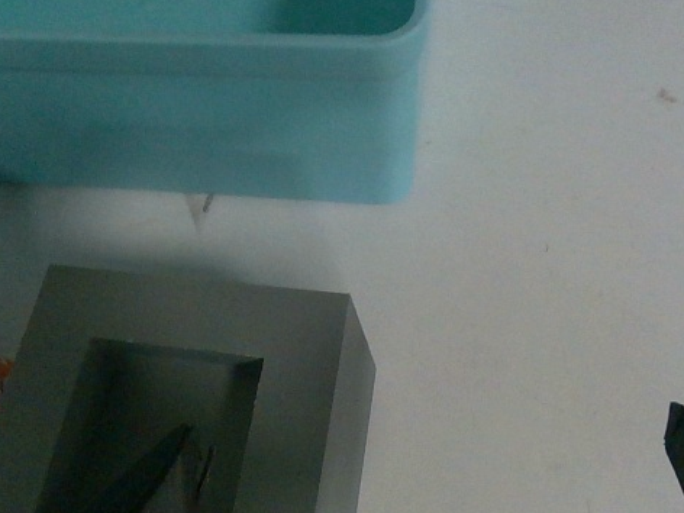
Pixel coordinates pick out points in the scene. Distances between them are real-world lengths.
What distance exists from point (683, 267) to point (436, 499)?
0.134 m

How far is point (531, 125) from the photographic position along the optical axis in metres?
0.261

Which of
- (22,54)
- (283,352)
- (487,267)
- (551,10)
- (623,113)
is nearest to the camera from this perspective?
(283,352)

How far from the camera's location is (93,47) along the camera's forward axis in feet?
0.569

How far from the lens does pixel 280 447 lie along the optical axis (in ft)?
0.454

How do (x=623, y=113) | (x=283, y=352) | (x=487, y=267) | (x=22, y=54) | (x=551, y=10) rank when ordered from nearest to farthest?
(x=283, y=352), (x=22, y=54), (x=487, y=267), (x=623, y=113), (x=551, y=10)

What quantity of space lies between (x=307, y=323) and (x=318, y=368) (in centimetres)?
1.2

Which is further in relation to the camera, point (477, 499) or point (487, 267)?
point (487, 267)

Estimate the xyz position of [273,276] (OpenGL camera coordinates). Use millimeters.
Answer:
(-29, -9, -248)

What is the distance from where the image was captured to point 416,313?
0.232 metres

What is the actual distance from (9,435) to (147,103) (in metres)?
0.111

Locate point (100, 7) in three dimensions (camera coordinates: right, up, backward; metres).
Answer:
(-0.130, 0.134, -0.325)

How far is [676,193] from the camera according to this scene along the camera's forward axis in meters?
0.238

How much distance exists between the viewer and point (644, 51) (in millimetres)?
270

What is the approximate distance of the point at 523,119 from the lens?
0.263 meters

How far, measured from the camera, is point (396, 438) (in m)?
0.212

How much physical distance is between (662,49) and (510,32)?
0.070 metres

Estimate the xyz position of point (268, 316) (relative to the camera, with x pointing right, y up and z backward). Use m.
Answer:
(-0.019, -0.016, -0.153)

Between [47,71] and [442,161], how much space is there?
0.156m

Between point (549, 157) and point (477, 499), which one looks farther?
point (549, 157)

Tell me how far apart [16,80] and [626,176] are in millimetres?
234

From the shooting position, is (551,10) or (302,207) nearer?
(302,207)

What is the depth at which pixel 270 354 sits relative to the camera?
0.488 ft
